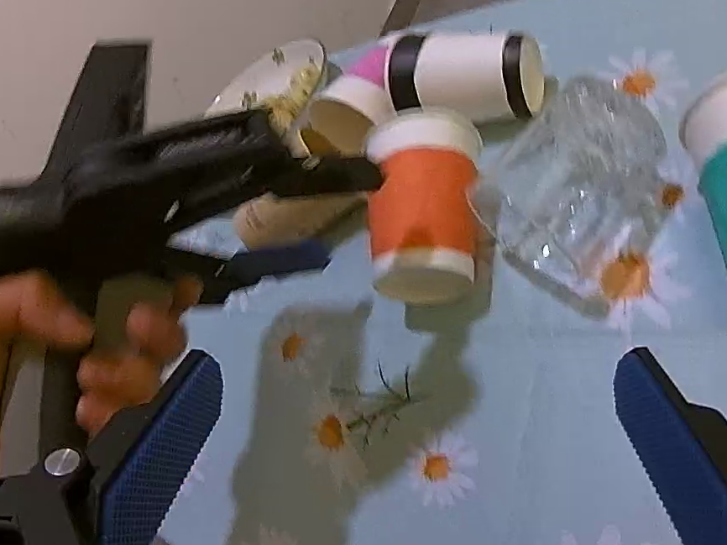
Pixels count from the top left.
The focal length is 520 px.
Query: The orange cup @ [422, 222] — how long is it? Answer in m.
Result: 0.110
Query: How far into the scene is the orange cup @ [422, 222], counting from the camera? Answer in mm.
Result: 266
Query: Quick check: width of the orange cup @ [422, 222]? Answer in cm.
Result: 5.6
